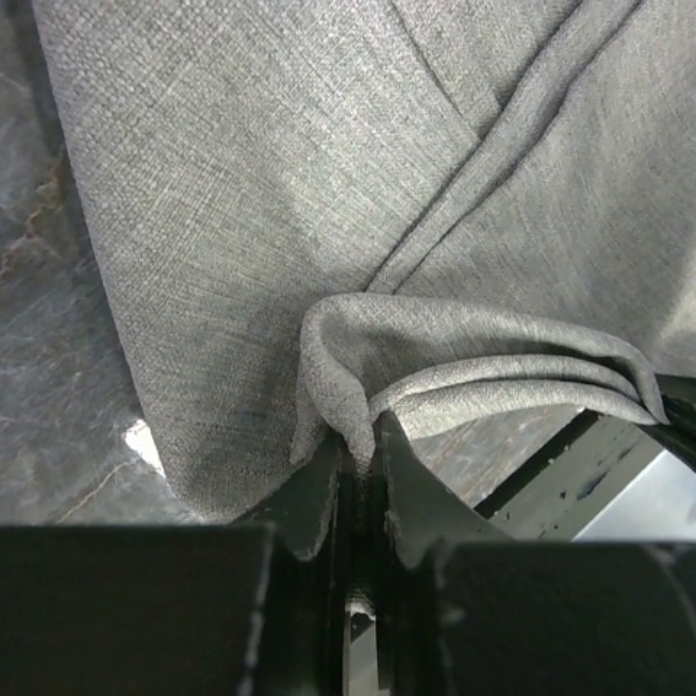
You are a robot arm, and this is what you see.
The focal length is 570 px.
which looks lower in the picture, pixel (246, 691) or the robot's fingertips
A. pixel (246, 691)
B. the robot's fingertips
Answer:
A
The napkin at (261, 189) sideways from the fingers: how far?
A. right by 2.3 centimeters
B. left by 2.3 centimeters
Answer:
B
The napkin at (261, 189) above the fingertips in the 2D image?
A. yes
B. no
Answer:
A
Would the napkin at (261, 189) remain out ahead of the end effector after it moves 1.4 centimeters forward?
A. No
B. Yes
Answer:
B
